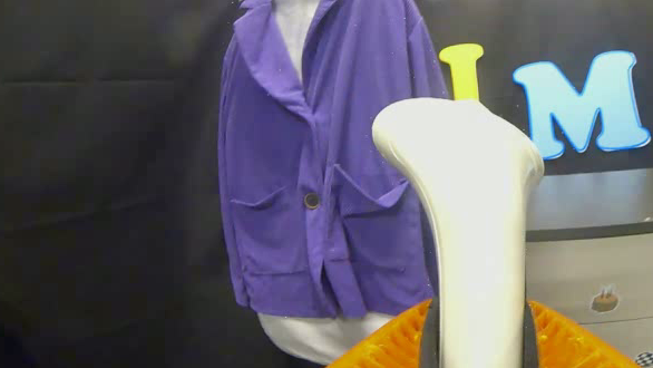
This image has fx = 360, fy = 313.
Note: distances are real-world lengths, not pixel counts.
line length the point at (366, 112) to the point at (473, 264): 377 millimetres
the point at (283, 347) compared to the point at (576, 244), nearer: The point at (576, 244)
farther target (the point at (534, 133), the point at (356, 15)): The point at (534, 133)
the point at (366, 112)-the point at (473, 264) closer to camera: The point at (473, 264)
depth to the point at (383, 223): 461 millimetres
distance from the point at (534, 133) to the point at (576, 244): 622 millimetres
